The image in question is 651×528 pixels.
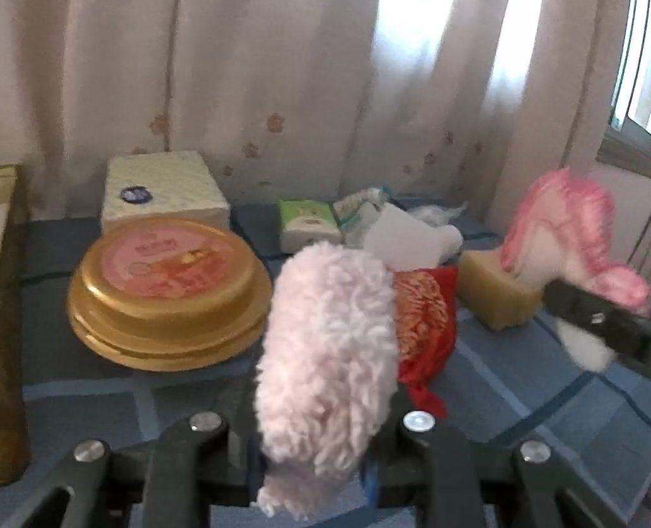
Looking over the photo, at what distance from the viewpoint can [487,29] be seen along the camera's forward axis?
367 millimetres

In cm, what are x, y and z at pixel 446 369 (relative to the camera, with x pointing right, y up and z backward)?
(7.9, -6.9, -23.7)

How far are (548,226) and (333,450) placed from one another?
0.16m

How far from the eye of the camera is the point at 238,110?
33.4 centimetres

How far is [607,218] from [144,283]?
0.759 feet

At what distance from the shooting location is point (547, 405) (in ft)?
0.71

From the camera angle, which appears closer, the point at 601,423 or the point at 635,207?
the point at 601,423

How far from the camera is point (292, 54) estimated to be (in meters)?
0.31

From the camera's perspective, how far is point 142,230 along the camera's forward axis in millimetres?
211

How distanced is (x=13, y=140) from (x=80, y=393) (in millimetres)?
239

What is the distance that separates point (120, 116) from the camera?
28.4cm

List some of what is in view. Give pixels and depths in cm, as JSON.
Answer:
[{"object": "blue checked tablecloth", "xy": [135, 389], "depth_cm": 17.4}, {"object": "round gold tin", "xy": [169, 297], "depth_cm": 16.7}, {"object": "small green tissue pack", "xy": [308, 225], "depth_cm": 31.4}, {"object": "pale tissue box", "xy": [163, 194], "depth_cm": 25.3}, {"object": "open gold tray", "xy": [2, 326], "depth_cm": 14.2}]

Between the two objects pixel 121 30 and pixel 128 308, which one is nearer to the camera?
pixel 128 308

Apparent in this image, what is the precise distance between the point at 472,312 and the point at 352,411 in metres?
0.25

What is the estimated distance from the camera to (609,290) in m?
0.14

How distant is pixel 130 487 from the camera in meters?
0.06

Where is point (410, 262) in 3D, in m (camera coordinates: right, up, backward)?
(0.058, 0.001, -0.260)

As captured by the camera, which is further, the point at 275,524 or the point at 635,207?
the point at 635,207
